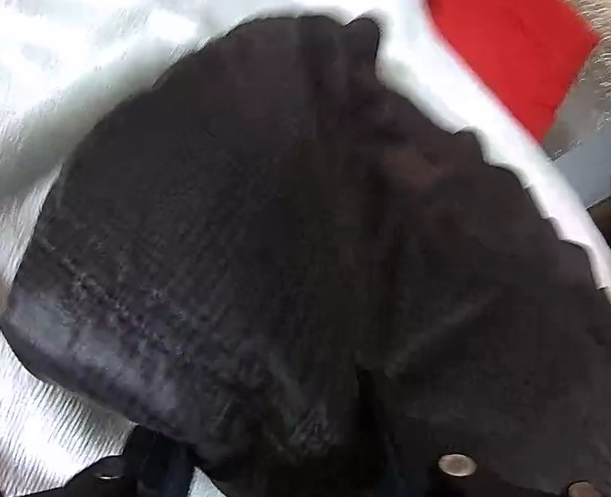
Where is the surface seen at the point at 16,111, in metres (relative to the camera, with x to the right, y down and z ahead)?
(-0.117, -0.058, 0.149)

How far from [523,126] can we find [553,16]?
29.6 cm

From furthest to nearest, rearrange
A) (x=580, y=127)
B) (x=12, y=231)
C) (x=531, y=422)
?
1. (x=580, y=127)
2. (x=531, y=422)
3. (x=12, y=231)

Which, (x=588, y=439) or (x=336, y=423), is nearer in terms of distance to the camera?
(x=336, y=423)

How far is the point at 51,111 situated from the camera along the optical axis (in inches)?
6.11

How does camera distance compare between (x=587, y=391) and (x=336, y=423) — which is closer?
(x=336, y=423)

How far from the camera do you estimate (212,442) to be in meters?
0.089

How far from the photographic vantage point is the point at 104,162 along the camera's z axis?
105mm

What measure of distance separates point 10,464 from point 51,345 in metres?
0.052

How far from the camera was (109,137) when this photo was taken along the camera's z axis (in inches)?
4.31

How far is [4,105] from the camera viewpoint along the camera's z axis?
14.7cm

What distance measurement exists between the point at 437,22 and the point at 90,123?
28.79 inches

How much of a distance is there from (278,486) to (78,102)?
16.6 centimetres

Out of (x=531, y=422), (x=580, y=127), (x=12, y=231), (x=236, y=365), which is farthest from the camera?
(x=580, y=127)

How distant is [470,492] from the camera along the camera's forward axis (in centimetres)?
6.7

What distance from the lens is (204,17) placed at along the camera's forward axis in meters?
0.265

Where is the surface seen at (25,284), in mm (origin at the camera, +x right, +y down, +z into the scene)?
(-60, 7, 83)

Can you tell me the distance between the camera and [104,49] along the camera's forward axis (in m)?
0.193

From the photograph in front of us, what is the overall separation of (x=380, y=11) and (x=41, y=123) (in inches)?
18.56

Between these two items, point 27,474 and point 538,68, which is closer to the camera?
point 27,474

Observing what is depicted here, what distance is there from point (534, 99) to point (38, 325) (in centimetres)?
93.8

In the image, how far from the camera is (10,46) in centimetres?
16.1

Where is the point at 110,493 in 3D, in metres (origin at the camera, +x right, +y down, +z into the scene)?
(-0.034, 0.044, 0.066)
